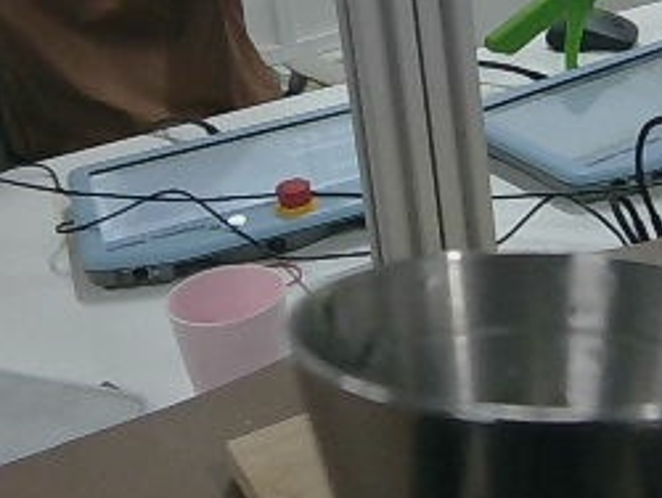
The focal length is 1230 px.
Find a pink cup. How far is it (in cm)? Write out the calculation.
Pixel: (226, 308)
Edges: (179, 340), (284, 302)
Span in pixels = √((284 - 179)² + (340 - 302)²) = 112 px
True span ≈ 6.6 cm
Distance from the camera = focal length · true span / span in pixels = 1230 · 6.6 / 112 = 72.5 cm
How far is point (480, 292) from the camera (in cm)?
22.6
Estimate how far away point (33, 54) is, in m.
1.58
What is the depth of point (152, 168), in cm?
112.3
